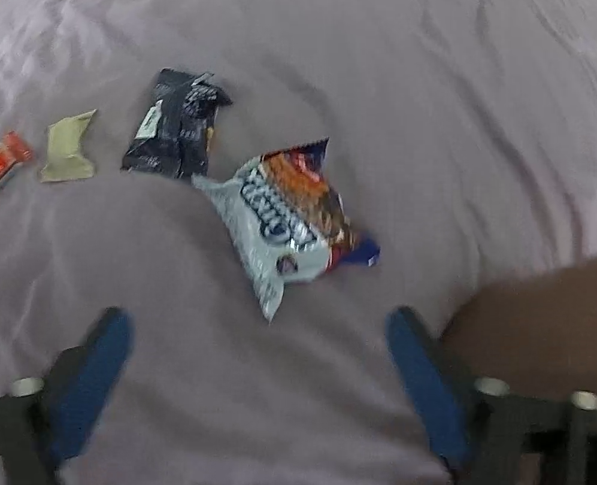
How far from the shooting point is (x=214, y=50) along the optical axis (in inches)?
9.86

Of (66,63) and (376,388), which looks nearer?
(376,388)

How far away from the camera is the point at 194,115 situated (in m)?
0.208

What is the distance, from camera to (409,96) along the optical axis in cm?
25.5

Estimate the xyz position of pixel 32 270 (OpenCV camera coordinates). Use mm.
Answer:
(-155, 20, 176)

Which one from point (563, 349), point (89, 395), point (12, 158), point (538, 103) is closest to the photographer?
point (89, 395)

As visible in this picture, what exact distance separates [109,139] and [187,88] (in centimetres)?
6.4

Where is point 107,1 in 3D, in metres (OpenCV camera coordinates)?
(-0.183, -0.234, 0.268)

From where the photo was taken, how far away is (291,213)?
0.584 ft

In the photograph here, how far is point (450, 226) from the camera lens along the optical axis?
223 mm

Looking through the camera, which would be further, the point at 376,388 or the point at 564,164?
the point at 564,164

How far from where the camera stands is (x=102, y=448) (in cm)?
14.9

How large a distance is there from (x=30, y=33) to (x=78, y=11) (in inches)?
2.15

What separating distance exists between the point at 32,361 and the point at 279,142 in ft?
0.655

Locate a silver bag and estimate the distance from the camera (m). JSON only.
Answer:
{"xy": [288, 217], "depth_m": 0.176}

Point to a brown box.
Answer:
[570, 325]

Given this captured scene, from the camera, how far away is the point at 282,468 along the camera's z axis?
0.527ft

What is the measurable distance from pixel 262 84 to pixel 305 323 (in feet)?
0.538

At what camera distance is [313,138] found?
0.755 ft
